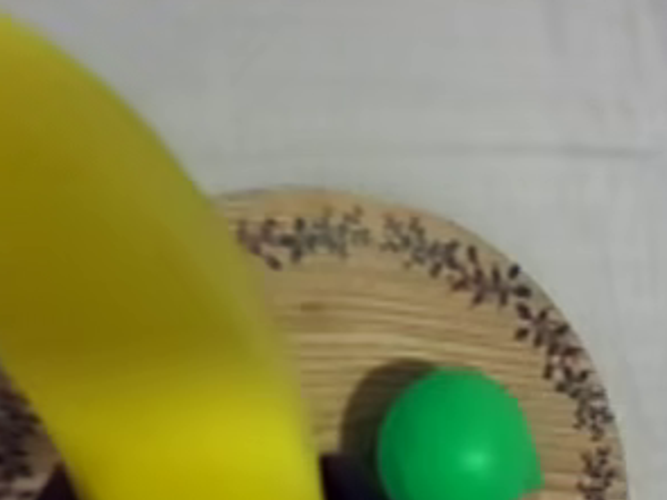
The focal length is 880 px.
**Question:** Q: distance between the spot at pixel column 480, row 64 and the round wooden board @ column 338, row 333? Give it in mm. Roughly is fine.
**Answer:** 165 mm

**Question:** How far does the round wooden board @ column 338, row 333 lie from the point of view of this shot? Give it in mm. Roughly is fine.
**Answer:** 393 mm

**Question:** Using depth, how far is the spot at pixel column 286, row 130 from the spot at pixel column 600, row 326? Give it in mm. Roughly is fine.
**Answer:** 197 mm

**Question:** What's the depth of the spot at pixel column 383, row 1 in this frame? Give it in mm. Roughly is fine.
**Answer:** 433 mm

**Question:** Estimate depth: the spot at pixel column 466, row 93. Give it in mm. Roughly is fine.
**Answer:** 445 mm

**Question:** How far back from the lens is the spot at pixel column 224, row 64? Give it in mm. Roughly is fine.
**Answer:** 397 mm

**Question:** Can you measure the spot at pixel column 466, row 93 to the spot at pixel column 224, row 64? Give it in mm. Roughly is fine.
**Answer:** 128 mm

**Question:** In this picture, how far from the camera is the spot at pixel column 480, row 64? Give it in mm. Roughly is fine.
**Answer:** 451 mm

